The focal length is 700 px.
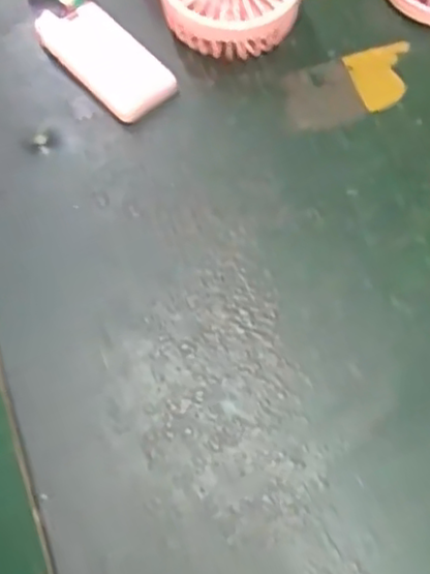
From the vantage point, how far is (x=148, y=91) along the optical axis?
427mm

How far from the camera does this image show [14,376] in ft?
1.221

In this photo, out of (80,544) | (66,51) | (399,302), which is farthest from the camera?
(66,51)

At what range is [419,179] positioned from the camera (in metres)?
0.413

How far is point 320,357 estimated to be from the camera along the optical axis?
384 mm

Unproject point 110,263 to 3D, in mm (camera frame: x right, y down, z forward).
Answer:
(-59, -14, 397)

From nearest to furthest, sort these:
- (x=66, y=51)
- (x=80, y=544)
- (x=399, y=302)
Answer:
(x=80, y=544) < (x=399, y=302) < (x=66, y=51)

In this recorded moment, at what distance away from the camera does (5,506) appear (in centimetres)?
93.9

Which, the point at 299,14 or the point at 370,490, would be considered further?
the point at 299,14

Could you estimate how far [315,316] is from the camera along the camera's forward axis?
0.390 m

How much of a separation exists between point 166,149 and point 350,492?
0.729ft

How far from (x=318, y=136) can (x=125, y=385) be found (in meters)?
0.190

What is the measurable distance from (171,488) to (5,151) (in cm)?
21.7

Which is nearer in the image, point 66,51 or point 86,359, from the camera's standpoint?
point 86,359

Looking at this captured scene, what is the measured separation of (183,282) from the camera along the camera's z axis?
39.3 centimetres

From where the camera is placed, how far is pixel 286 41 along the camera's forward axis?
450 mm

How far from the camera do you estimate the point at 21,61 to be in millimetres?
441

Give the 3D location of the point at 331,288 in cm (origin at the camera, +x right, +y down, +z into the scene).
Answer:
(6.6, 0.0, 39.3)

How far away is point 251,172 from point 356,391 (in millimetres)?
143

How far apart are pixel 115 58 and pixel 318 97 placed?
5.13 inches

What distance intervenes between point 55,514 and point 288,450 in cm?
12.1

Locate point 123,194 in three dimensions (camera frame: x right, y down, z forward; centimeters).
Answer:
(-5.4, -5.5, 41.3)

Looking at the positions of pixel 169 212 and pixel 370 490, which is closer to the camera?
pixel 370 490
